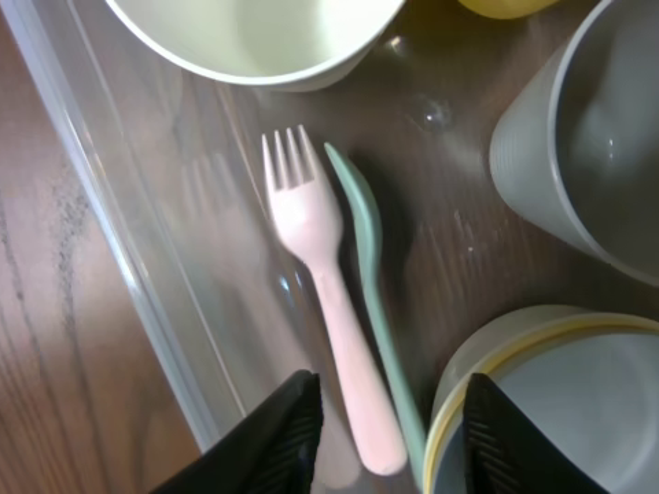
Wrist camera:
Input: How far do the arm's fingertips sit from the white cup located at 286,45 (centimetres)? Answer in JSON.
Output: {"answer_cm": 14.8}
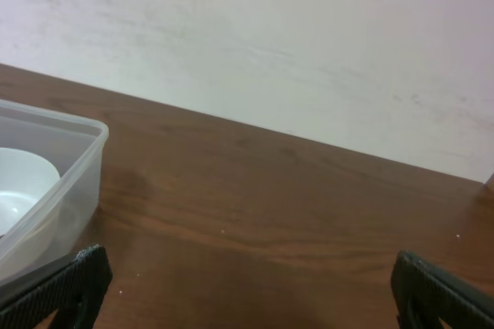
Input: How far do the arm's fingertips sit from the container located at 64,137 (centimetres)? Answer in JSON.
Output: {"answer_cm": 26.2}
